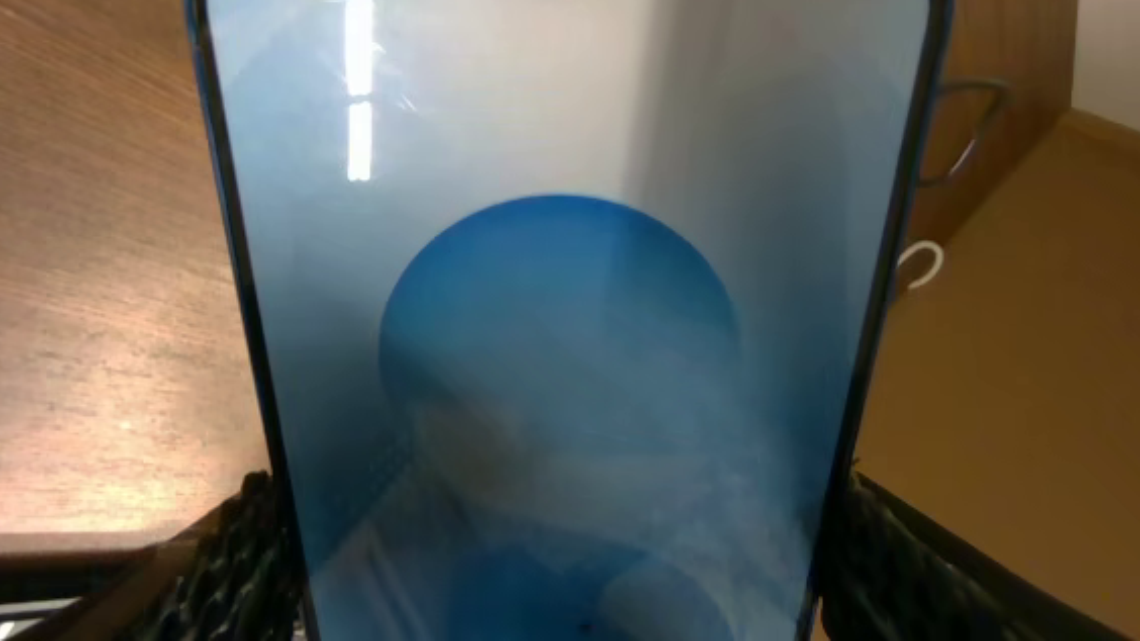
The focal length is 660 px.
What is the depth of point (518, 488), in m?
0.090
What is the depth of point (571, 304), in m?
0.079
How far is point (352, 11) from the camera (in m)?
0.067
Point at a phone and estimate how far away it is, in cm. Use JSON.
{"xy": [566, 118], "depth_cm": 7.1}
